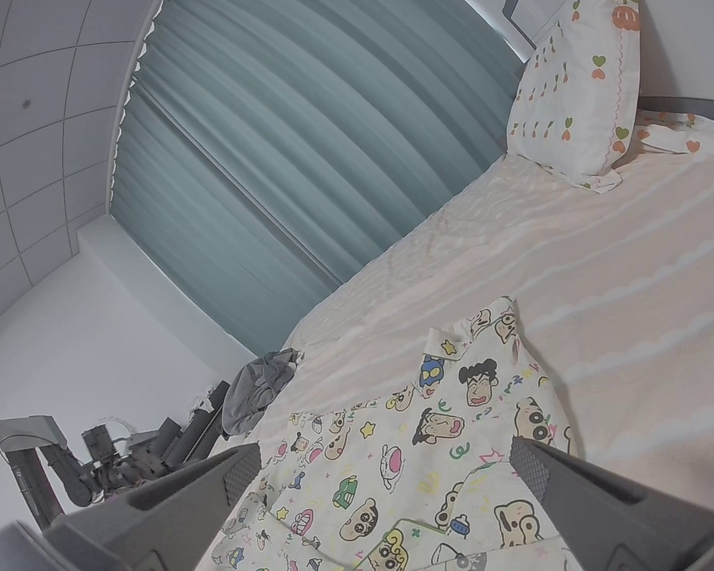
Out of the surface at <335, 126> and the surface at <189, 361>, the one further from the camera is the surface at <189, 361>.
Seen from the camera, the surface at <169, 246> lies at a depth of 2.4 m.
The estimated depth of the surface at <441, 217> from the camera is 1.0 m.
